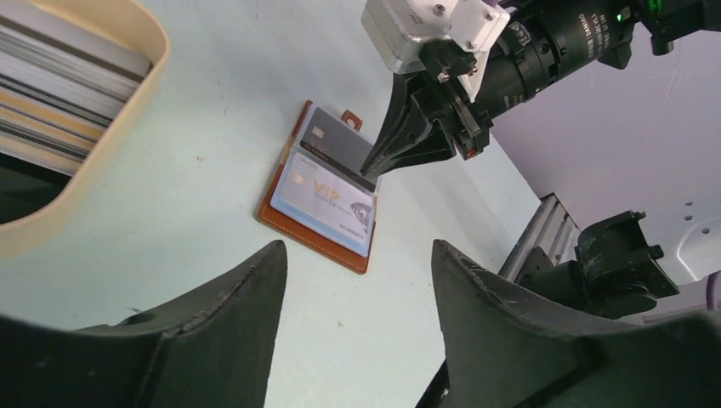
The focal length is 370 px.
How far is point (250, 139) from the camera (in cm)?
31.1
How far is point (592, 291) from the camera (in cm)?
38.2
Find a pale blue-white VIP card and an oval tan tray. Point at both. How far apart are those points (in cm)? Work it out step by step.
Pale blue-white VIP card: pixel (316, 197), depth ≈ 30.9 cm
Oval tan tray: pixel (118, 19), depth ≈ 25.2 cm
Offset in the image plane ≈ 18.0 cm
Depth offset = 30.9 − 25.2 = 5.7 cm
Straight-line distance = √(offset in the image plane² + depth offset²) = √(18.0² + 5.7²) = 18.9 cm
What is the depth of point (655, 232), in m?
0.35
